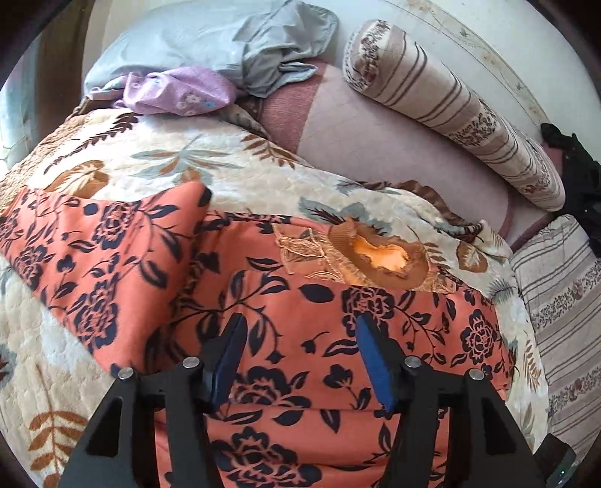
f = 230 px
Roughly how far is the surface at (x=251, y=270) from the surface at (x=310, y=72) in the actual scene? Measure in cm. 39.8 cm.
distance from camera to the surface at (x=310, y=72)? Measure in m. 0.342 m.
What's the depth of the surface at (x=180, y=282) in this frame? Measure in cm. 15.3 cm.
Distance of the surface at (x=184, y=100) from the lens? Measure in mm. 288 mm.
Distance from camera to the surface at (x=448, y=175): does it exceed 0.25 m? Yes.
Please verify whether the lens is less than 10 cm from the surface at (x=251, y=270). No.
